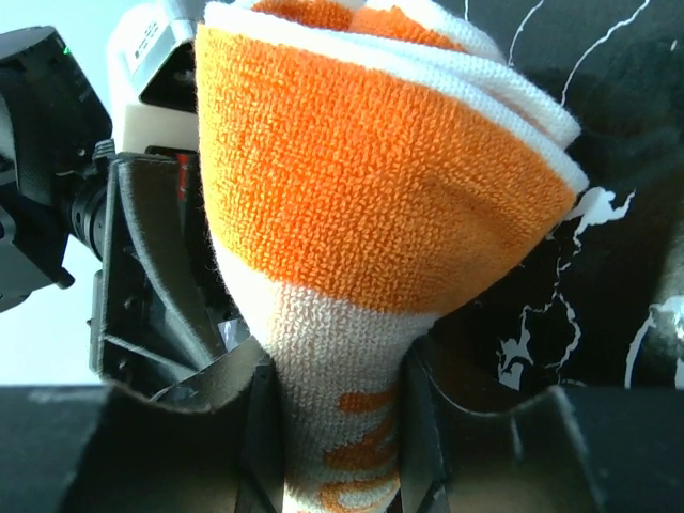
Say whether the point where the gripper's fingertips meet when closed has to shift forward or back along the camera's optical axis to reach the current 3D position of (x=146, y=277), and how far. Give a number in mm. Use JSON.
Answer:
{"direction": "forward", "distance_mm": 27}

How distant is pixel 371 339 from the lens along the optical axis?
0.091 metres

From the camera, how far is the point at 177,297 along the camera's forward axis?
162 millimetres

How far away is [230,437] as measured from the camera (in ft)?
0.204

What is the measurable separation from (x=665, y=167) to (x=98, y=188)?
243 millimetres

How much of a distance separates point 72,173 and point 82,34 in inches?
20.09

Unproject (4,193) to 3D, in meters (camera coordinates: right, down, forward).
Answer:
(-0.179, -0.035, 0.217)

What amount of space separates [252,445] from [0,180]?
0.222 m

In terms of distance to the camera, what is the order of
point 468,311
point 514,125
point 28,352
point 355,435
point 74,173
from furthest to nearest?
point 28,352, point 74,173, point 468,311, point 355,435, point 514,125

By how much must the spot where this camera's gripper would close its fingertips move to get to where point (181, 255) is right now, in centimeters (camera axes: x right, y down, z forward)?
(-6.4, -2.1, 1.8)

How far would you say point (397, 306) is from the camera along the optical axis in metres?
0.088

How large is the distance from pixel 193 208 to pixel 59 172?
3.97 inches

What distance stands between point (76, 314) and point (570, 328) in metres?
0.774

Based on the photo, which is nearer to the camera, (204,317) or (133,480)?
(133,480)

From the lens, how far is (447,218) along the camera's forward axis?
0.080 m

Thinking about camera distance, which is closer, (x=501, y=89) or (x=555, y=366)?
(x=501, y=89)

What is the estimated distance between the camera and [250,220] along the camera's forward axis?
0.085 m

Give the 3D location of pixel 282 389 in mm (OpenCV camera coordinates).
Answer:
(-15, 31, 101)

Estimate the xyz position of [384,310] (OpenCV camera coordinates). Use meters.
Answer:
(0.008, 0.010, 0.088)

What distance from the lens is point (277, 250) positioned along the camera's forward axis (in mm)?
85

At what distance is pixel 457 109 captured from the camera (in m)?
0.073

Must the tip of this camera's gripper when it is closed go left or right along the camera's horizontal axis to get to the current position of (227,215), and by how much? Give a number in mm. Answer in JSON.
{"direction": "left", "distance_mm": 23}

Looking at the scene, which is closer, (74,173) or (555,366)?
(555,366)

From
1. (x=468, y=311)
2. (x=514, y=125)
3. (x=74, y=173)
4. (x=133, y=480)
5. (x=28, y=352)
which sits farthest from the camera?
(x=28, y=352)

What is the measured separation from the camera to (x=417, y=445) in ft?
0.283

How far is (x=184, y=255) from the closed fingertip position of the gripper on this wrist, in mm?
70
